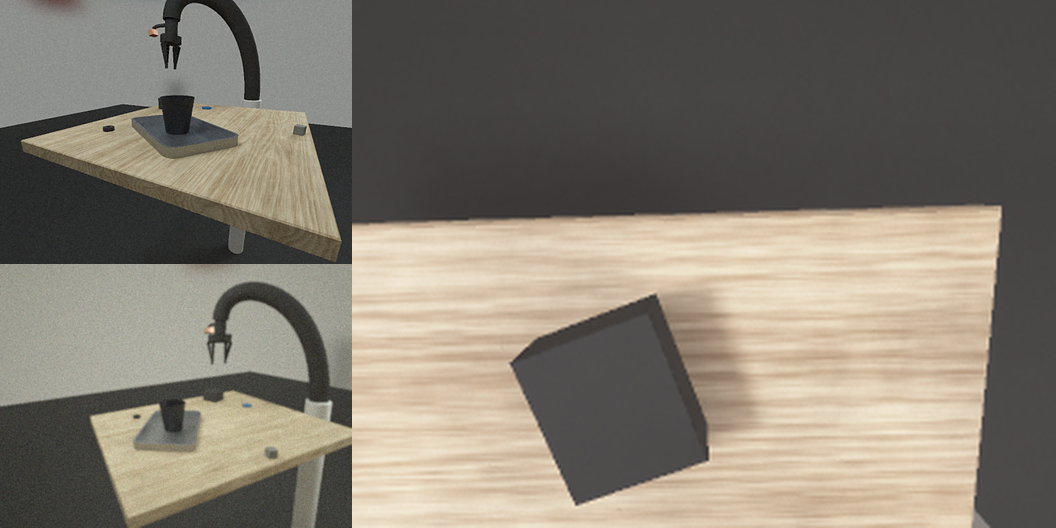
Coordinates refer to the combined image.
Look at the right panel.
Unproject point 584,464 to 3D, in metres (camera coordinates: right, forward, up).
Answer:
(-0.053, 0.259, -0.088)

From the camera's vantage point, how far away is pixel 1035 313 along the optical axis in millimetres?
1219

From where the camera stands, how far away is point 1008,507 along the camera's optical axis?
1.266 metres

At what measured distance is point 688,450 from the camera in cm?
25.9

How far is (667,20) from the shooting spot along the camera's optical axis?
115.0 cm

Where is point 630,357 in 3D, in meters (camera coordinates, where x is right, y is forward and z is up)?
(-0.031, 0.254, -0.040)

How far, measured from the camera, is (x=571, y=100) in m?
1.163

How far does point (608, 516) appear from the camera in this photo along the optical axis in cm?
31.1

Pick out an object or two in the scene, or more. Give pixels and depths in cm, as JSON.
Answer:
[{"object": "box", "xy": [613, 400], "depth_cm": 25.6}]

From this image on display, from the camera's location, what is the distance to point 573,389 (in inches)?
10.06

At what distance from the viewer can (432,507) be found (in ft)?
1.015
